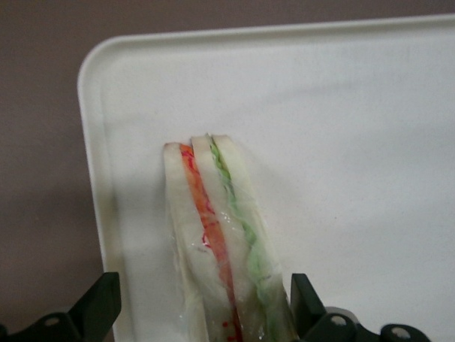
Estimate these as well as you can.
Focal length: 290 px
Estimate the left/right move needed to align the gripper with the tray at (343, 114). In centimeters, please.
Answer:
Right 9.6 cm
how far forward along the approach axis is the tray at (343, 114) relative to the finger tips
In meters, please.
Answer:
0.066 m
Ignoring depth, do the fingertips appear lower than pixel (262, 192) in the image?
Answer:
Yes
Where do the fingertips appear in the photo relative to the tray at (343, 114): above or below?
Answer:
Below
